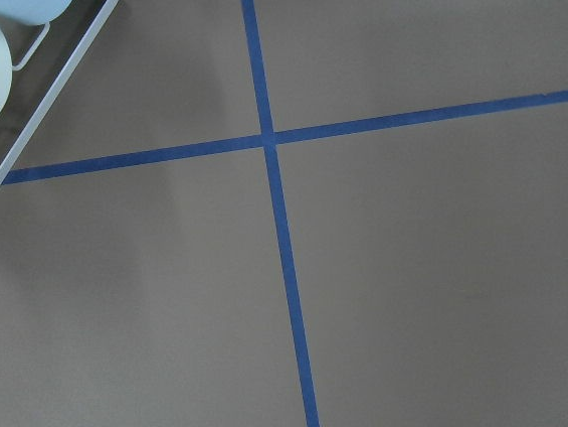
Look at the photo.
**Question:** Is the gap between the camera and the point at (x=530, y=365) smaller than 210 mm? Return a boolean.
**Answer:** False

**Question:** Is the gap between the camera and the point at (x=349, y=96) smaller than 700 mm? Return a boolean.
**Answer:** True

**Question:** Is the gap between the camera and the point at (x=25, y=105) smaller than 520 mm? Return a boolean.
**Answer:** True

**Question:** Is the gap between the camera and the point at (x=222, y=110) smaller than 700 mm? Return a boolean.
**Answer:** True

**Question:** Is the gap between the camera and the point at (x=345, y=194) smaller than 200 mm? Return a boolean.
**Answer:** False

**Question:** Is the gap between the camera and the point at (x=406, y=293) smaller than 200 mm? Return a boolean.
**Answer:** False

